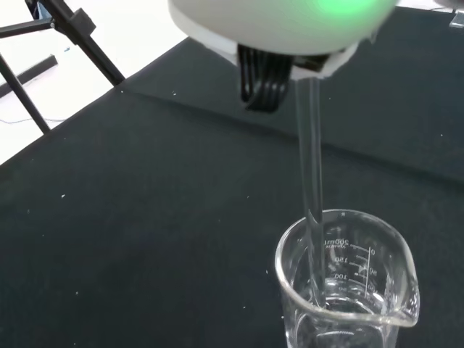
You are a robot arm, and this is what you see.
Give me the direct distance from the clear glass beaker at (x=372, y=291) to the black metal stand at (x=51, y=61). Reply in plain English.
The vector from the clear glass beaker at (x=372, y=291) to the black metal stand at (x=51, y=61) has a length of 97.1 in.
